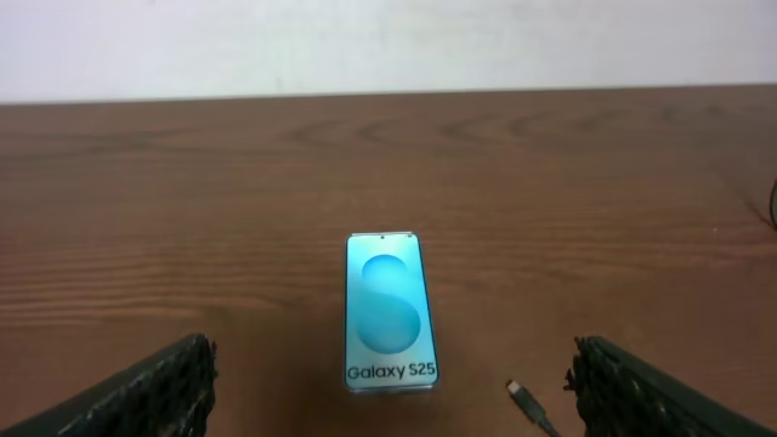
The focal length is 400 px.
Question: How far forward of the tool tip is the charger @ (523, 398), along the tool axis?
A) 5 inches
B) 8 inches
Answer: A) 5 inches

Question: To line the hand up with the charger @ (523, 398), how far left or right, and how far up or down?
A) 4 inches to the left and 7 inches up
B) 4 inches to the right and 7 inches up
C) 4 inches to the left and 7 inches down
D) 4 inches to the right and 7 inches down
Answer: D) 4 inches to the right and 7 inches down

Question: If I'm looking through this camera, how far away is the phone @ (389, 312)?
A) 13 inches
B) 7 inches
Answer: A) 13 inches

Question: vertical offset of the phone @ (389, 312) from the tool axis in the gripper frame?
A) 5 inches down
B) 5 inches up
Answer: A) 5 inches down

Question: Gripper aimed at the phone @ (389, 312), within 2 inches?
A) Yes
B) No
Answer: B) No

